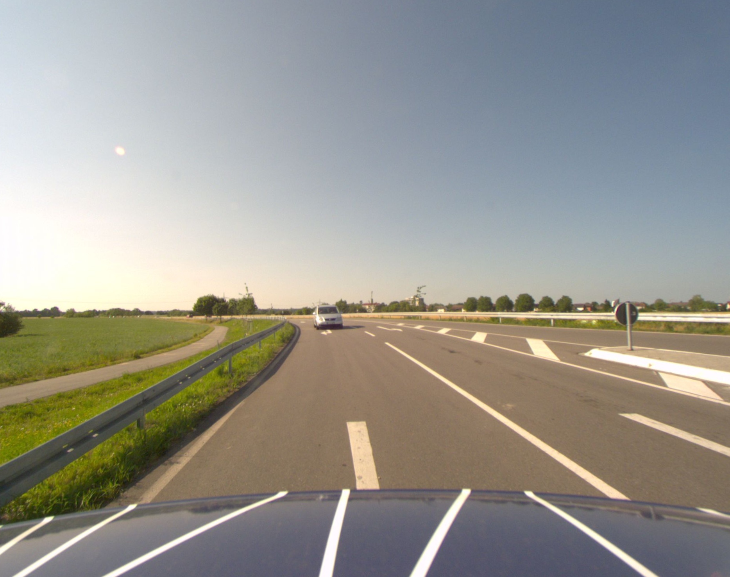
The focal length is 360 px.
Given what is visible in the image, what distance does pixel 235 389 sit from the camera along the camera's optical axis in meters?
7.23

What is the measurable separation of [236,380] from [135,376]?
8.23m

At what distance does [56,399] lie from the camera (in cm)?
940

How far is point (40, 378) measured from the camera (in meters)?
14.0

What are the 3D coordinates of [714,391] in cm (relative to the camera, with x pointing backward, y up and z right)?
(-642, -180, 607)

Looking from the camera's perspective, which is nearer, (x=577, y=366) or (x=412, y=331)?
(x=577, y=366)

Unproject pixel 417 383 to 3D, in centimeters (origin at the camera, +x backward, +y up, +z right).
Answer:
(-746, -201, 111)

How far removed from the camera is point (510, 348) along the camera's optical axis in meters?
12.4

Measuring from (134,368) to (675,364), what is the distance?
835 inches

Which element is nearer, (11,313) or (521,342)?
(521,342)

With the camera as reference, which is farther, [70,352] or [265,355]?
[70,352]

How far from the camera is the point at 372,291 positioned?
60585 mm

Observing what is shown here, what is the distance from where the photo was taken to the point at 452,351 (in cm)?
1207

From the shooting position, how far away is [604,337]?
14855 millimetres

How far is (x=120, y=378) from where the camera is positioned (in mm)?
13780

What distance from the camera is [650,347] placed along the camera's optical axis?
37.9 ft

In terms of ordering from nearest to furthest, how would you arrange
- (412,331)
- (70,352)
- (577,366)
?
(577,366) < (412,331) < (70,352)

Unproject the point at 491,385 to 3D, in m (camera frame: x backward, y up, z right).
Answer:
(-7.14, -1.94, 2.50)

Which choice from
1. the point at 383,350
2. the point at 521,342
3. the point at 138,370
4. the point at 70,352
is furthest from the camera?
the point at 70,352

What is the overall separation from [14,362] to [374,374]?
21.1 m

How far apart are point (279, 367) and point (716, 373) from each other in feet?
31.5

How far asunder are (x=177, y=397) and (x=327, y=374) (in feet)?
13.1

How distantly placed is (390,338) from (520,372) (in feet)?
28.3
